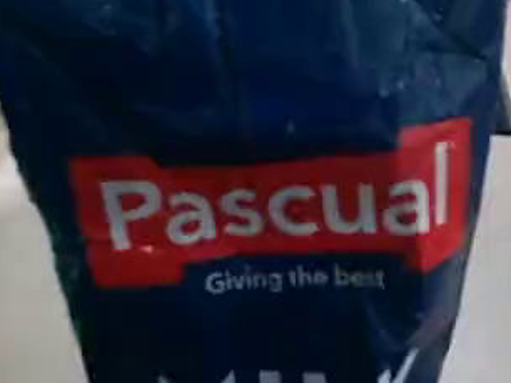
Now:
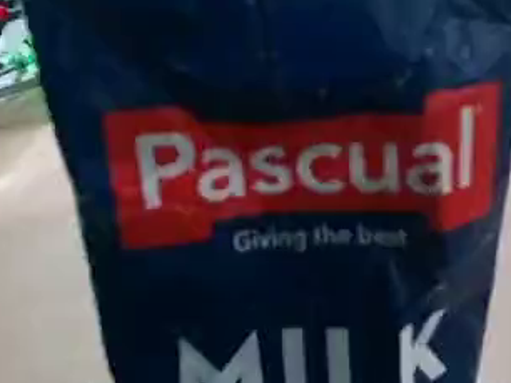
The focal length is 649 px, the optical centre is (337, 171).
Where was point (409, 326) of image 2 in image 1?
moved
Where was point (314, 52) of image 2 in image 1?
moved
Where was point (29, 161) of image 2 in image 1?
hidden
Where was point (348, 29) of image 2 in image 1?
moved
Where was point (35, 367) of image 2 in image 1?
out of view
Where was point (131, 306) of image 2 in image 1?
on the gripper
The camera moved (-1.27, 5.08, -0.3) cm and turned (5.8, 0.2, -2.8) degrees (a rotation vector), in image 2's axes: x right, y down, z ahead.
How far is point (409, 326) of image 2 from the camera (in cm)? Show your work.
Same point in image 1: it moved, so can't triangulate
Estimated depth ≈ 9.9 cm
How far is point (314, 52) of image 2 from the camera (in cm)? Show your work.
Same point in image 1: it moved, so can't triangulate
Estimated depth ≈ 8.3 cm
